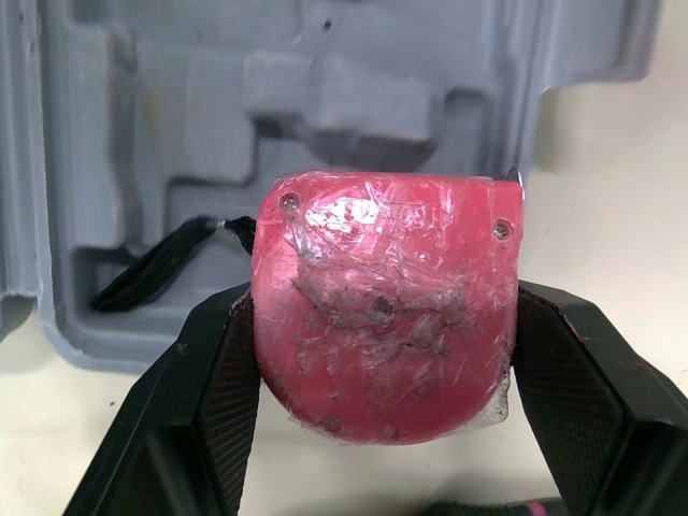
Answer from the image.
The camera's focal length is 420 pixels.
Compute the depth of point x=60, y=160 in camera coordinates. Around 9.6 cm.
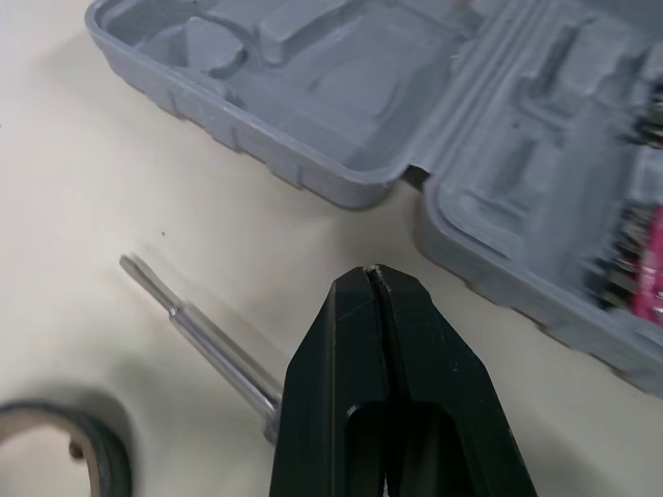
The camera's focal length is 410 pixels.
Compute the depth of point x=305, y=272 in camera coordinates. Around 12.3 cm.
